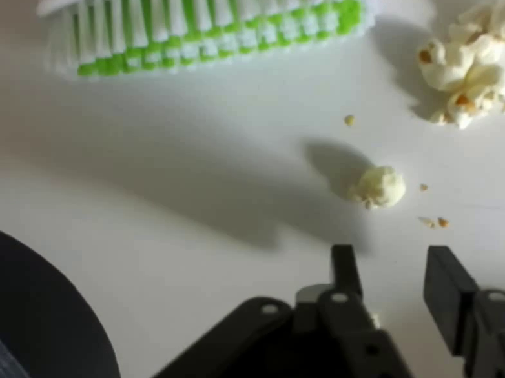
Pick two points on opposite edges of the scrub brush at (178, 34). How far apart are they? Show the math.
Physical size: about 9.6 cm
Opposite edges: (49, 34), (358, 34)
Size in the image = 358 - 49 = 309 px
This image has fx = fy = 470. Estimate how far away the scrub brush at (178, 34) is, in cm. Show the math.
Depth = focal length * physical size / size in the image = 470 * 9.6 / 309 = 14.6 cm
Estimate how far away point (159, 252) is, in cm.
18.8
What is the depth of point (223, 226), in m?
0.18
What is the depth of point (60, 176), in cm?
18.2
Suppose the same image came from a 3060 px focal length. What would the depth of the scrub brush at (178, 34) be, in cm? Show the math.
Depth = focal length * physical size / size in the image = 3060 * 9.6 / 309 = 95.1 cm
